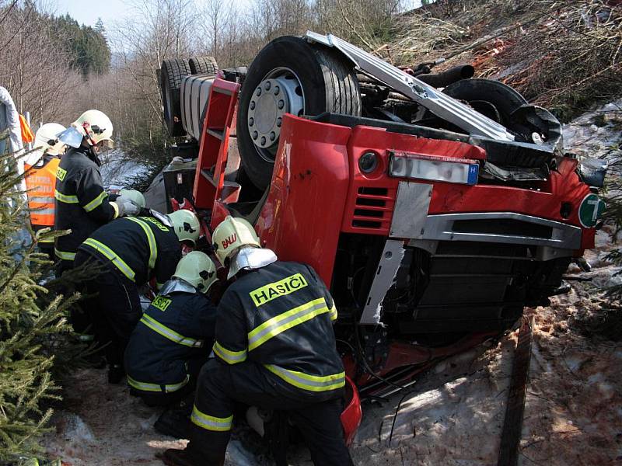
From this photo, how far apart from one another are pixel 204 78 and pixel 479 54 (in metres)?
5.05

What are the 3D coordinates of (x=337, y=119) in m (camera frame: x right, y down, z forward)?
(0.12, -0.53, 2.40)

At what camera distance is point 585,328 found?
3.44m

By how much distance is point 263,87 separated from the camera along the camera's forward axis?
318 centimetres

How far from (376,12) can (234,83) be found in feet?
33.9

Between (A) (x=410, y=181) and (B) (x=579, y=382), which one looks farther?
(B) (x=579, y=382)

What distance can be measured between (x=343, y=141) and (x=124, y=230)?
1.84 metres

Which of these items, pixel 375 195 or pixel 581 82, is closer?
pixel 375 195

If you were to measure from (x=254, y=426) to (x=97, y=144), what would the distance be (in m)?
2.82

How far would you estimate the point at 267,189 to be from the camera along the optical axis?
2.98 m

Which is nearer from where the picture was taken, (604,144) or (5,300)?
(5,300)

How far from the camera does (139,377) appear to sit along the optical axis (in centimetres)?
300

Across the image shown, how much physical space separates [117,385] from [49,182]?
2805 mm

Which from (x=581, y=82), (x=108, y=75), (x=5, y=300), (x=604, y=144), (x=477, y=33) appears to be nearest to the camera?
(x=5, y=300)

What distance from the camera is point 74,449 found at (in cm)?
254

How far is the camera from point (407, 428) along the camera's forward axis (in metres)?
3.04

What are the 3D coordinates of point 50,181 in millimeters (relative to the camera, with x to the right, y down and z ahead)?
(-2677, -531, 5297)

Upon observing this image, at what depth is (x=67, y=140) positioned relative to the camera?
4.11 metres

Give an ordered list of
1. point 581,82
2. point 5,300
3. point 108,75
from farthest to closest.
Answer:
1. point 108,75
2. point 581,82
3. point 5,300

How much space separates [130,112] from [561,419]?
18.0 metres

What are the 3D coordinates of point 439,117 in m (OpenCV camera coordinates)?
(0.80, -0.71, 3.19)

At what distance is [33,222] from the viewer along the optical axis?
17.7 feet

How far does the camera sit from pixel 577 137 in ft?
18.1
